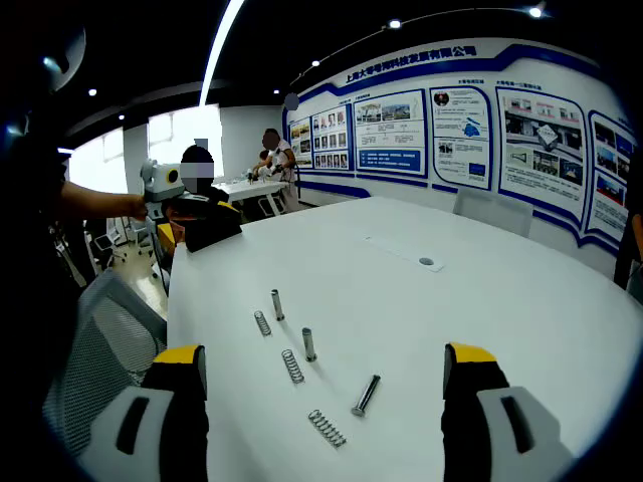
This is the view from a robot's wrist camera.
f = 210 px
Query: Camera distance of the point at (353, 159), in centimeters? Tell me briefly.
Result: Somewhere near 298.1 centimetres.
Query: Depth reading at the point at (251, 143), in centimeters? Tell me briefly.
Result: 425.1 centimetres from the camera.
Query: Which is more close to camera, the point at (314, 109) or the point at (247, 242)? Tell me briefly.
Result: The point at (247, 242).
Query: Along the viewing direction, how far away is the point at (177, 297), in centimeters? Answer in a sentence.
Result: It's 40.0 centimetres away.
